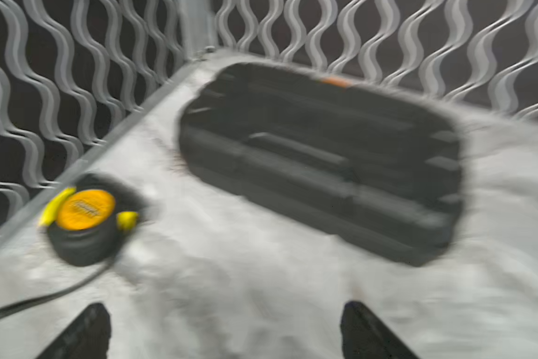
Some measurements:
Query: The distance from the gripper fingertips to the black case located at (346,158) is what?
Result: 194 millimeters
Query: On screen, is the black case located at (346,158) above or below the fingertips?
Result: above
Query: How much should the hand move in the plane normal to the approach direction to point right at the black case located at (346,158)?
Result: right 99 millimeters and down 35 millimeters
